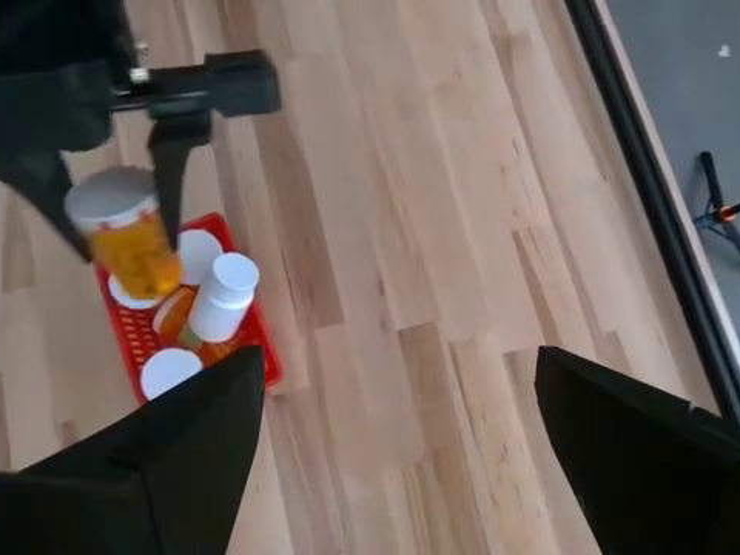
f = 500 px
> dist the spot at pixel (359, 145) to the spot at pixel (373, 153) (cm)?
1.6 centimeters
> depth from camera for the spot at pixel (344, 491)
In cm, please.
43.4 centimeters
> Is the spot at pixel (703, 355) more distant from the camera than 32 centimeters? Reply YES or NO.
YES
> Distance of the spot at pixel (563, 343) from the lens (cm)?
47.3 centimeters
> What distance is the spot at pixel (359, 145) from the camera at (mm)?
504 millimeters
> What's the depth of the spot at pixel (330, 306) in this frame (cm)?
46.7 centimeters
